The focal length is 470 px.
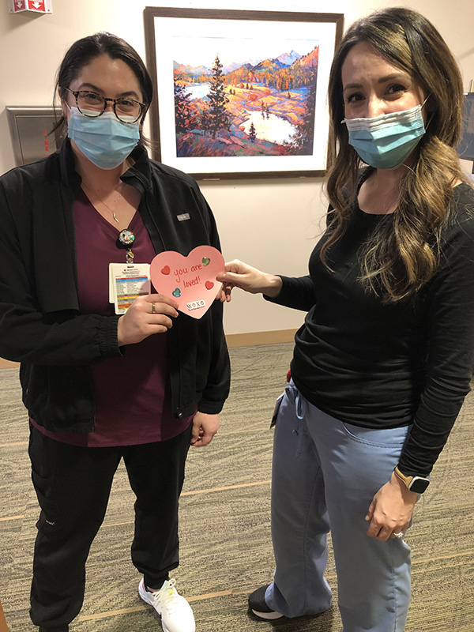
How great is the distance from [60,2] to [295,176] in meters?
1.68

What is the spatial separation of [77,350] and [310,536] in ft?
2.91

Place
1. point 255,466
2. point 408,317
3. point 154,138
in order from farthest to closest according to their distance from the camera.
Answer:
point 154,138 > point 255,466 > point 408,317

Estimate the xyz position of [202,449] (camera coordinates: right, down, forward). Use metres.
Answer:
(-0.18, 0.70, 2.48)

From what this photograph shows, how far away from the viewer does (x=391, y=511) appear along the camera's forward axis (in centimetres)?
99

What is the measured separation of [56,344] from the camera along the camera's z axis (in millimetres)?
1043

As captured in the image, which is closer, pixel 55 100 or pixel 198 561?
pixel 55 100

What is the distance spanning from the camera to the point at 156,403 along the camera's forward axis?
1.23 metres

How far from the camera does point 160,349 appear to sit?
1.20 metres

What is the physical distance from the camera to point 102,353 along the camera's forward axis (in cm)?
105

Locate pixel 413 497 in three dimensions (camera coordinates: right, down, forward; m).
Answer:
(0.37, 0.38, 1.00)

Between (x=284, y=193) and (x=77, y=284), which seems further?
(x=284, y=193)

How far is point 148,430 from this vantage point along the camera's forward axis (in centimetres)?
124

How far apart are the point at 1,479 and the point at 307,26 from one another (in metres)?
3.03

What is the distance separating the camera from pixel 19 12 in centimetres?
254

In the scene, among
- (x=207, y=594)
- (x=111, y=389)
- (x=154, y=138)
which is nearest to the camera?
(x=111, y=389)

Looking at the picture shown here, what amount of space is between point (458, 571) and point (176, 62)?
2.89m

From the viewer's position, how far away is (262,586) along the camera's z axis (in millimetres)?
1678

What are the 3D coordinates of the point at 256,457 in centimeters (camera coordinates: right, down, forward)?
(10, 72, 241)

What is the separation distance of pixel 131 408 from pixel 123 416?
1.1 inches

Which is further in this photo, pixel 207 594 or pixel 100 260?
pixel 207 594

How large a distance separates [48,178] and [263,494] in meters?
1.66

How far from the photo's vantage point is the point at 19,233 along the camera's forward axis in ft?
3.43
